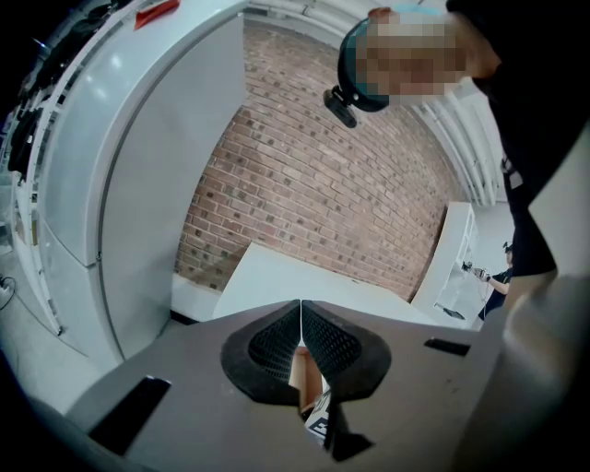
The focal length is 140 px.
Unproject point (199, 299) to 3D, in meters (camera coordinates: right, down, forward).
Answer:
(-0.620, 0.416, 0.728)

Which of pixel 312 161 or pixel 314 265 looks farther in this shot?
pixel 314 265

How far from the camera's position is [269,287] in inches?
15.44

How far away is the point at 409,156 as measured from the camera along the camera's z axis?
2.994ft

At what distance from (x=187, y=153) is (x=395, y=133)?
1390 mm

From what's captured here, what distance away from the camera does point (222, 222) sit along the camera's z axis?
715 mm

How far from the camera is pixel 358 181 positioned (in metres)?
0.845

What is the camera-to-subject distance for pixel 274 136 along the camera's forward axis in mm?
688

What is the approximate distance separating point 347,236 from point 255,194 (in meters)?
0.627

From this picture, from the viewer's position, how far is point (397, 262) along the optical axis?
41.89 inches

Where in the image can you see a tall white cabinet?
(121, 183)

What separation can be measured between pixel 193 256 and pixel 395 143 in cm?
165.0

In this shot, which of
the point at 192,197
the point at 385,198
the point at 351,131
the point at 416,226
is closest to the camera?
the point at 192,197

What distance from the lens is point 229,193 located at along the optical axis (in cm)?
69.5

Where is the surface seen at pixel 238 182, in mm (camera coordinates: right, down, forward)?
(-320, -281, 695)

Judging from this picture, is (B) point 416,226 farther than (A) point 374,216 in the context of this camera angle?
Yes

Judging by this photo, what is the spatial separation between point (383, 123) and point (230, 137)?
111.8 centimetres

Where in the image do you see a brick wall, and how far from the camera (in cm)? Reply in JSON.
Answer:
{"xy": [341, 183], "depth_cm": 82.4}

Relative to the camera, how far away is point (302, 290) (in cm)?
46.2
